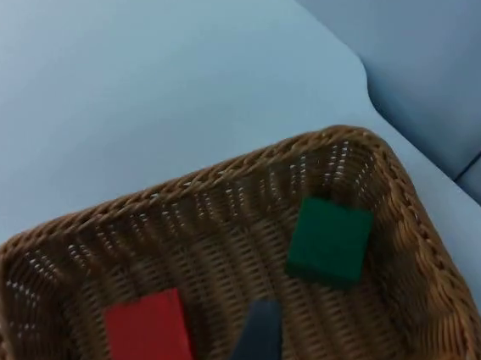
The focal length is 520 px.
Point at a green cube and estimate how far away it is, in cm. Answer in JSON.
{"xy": [328, 246], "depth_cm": 34.3}
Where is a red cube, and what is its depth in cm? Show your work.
Pixel: (147, 333)
Edge pixels: (110, 346), (187, 330)
Apparent size = √((187 − 110)² + (346 − 330)²) = 79 px
True size ≈ 4.8 cm
Depth = focal length × true size / apparent size = 520 × 4.8 / 79 = 31.6 cm
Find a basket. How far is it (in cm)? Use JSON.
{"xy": [207, 233], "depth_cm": 39.8}
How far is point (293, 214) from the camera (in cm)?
40.5
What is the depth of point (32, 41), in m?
0.480
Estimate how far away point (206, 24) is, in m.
0.485
